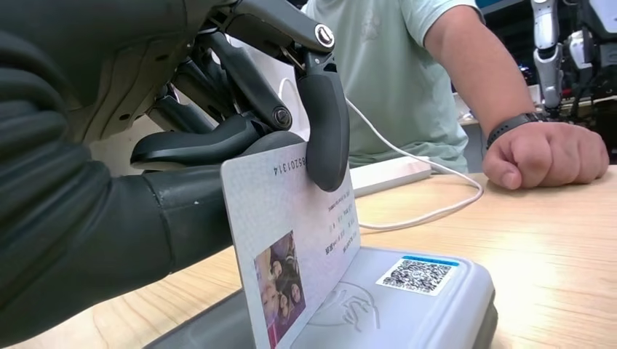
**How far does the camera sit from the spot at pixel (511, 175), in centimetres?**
Approx. 28 cm.

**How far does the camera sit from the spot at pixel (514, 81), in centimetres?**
Approx. 38 cm.

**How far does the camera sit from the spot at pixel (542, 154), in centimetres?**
Approx. 26 cm.

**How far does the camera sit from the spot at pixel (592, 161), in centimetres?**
Approx. 27 cm.

